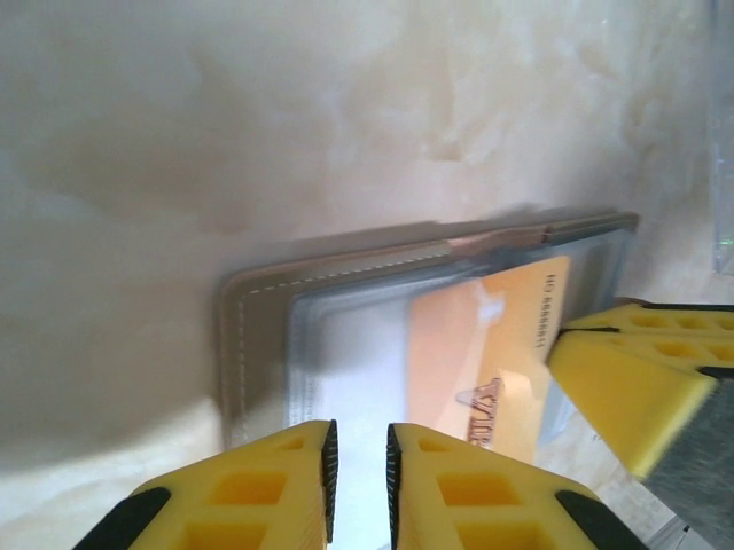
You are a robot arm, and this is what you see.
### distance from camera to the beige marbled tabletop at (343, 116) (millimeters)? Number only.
89

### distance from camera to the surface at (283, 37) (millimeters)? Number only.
77

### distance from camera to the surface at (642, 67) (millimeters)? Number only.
142

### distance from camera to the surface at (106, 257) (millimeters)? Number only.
74

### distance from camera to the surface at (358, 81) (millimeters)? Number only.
88

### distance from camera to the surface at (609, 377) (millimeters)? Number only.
126

